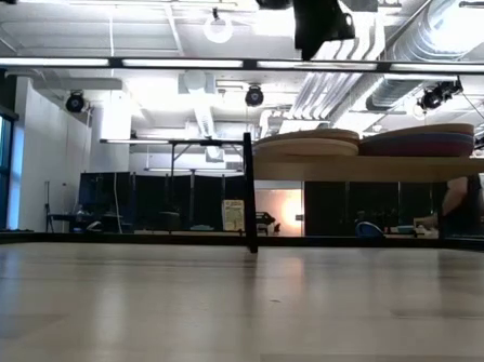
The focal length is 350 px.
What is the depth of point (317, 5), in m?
0.405
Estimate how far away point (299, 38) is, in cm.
42.0
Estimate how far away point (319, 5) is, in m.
0.404
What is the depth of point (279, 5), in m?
0.491
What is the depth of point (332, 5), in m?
0.457
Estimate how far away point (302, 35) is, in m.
0.418
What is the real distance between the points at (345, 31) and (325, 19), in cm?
8.0
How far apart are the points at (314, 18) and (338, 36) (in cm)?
11.6
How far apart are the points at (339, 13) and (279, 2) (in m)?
0.092
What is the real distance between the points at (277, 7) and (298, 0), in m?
0.082
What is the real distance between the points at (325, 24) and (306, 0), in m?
0.038
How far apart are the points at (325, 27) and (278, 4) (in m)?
0.092
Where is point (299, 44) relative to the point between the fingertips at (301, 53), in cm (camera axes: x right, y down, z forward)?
-0.5, -0.6, -1.1
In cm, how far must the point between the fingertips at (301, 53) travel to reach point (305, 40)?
1.8
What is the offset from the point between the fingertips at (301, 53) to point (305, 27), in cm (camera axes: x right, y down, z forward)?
0.2, -2.4, -1.6
